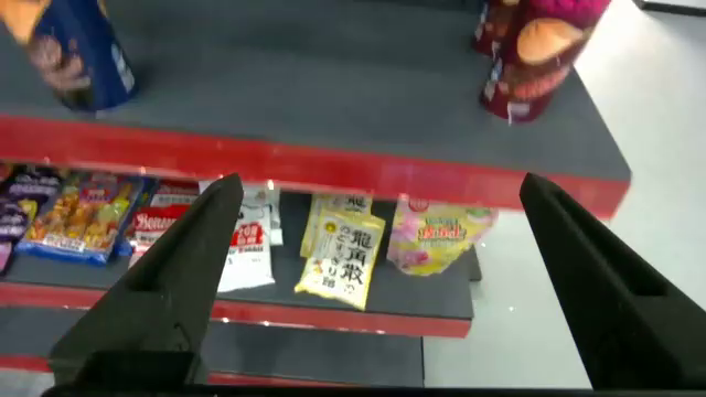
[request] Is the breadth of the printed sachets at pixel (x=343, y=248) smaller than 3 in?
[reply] No.
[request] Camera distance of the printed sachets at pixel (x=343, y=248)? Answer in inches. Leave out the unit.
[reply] 28.1
